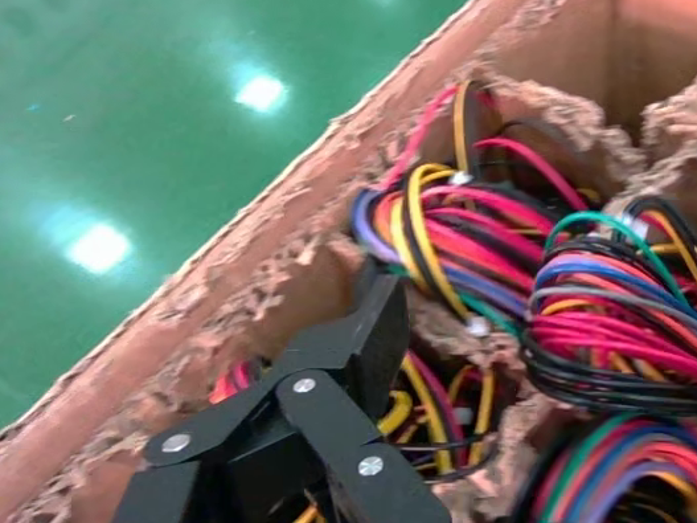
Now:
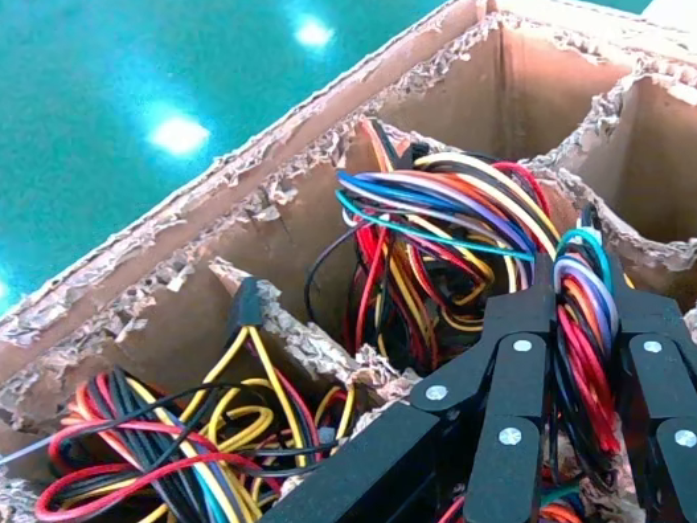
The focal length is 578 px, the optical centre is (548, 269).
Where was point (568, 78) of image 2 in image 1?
[694, 1]
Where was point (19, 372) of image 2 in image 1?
[171, 355]
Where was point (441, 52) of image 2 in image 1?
out of view
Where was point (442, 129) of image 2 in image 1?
[556, 71]
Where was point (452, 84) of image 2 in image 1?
[567, 17]
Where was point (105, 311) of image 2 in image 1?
[242, 289]
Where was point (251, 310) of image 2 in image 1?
[384, 287]
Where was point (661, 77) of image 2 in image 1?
out of view
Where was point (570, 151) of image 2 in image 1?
out of view
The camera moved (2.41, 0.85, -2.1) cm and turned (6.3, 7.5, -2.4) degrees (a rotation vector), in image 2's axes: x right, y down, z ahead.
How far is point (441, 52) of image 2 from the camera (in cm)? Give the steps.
Match in image 1: out of view, so can't triangulate
Depth by eye ~ 26.3 cm
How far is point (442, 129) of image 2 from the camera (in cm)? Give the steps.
Match in image 1: (556, 71)
Lens distortion: small
Without the rotation = (556, 71) rotated by (-6.3, -7.5, 2.4) degrees = (488, 138)
Shift in x = 488 - 442 = 46 px
Pixels from centre = 488 - 548 = -60 px
Depth = (focal length * move right - pixels from centre * move ahead) / shift = (578 * 2.41 - (-60) * (-2.1)) / 46 = (1392.98 - 126) / 46 = 1266.98 / 46 = 27.5 cm
